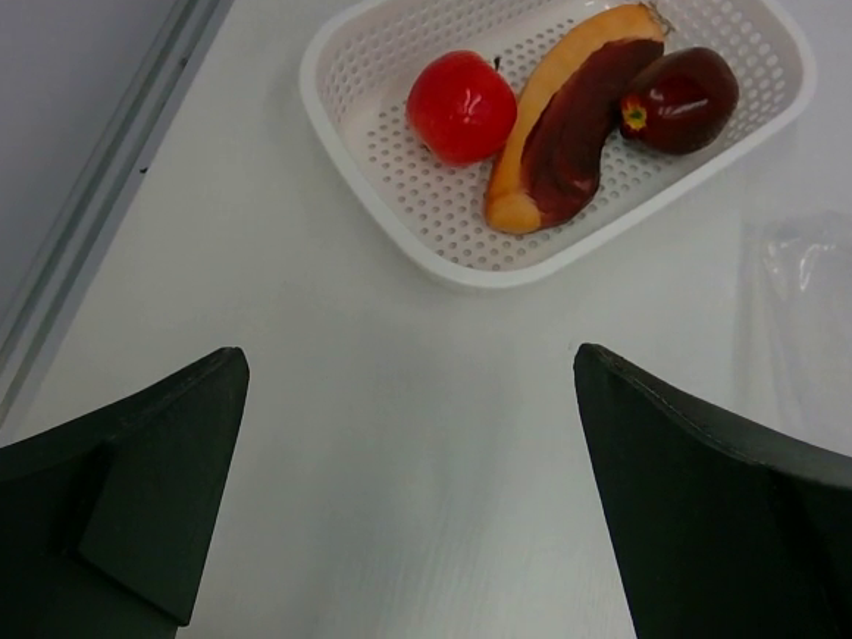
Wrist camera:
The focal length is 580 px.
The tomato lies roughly 0.296 metres from the fingertips.
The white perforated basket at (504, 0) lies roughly 0.431 metres from the fingertips.
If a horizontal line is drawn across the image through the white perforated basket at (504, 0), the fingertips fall below it.
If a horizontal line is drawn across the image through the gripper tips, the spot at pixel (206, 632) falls below it.
